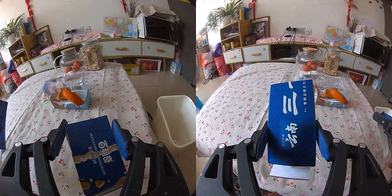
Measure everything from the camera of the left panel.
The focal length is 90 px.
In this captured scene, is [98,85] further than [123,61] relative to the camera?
No

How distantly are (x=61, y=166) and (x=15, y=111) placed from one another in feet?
1.148

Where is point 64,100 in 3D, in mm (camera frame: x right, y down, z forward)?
(-102, 9, 272)

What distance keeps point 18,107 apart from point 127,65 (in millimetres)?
985

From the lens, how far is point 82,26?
36.58 inches

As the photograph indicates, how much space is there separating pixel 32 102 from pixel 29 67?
3.582ft

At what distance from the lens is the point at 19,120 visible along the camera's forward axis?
24.7cm

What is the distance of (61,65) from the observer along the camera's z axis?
18.17 inches

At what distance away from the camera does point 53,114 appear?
264mm

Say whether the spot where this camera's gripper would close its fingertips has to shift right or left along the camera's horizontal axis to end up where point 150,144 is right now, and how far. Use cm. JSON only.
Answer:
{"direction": "right", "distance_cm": 6.1}

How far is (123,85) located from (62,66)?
1.100 feet

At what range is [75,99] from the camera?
0.239m

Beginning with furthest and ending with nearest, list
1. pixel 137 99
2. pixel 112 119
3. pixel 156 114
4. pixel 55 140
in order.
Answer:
pixel 156 114, pixel 137 99, pixel 112 119, pixel 55 140

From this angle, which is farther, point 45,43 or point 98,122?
point 45,43

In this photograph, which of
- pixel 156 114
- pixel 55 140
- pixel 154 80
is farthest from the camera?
pixel 154 80

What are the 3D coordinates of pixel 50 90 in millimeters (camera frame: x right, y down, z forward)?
(-171, -26, 300)

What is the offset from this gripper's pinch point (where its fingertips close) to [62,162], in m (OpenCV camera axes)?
(-0.062, 0.098, 0.021)

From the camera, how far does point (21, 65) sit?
3.245 ft

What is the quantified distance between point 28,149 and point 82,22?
1.322m

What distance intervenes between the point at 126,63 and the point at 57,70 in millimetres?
835

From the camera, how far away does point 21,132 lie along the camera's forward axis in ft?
0.689

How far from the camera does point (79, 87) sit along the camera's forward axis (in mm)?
297

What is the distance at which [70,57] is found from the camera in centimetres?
44.0

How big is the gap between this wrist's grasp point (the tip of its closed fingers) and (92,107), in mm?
138

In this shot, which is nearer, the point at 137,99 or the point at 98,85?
the point at 137,99

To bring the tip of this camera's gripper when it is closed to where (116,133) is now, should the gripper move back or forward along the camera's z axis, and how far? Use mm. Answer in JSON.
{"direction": "back", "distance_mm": 33}

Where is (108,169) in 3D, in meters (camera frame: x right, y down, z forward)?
(0.013, 0.076, 0.077)
